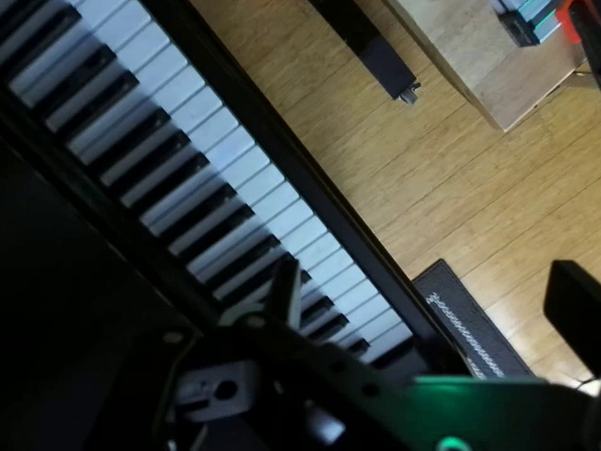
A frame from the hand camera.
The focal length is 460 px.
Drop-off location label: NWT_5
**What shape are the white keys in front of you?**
Long, narrow rectangles

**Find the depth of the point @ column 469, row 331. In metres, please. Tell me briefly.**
Roughly 1.4 metres from the viewpoint.

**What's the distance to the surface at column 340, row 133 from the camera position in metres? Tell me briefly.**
Somewhere near 1.2 metres.

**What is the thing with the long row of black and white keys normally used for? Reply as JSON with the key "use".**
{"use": "playing music"}

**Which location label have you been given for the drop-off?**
NWT_5

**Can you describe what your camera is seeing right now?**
A piano-style keyboard with black and white keys runs diagonally across the view, above a light wooden floor. Dark gripper parts, one with a green glow, fill much of the bottom edge. Part of a wooden surface with some items on it shows at the top right.

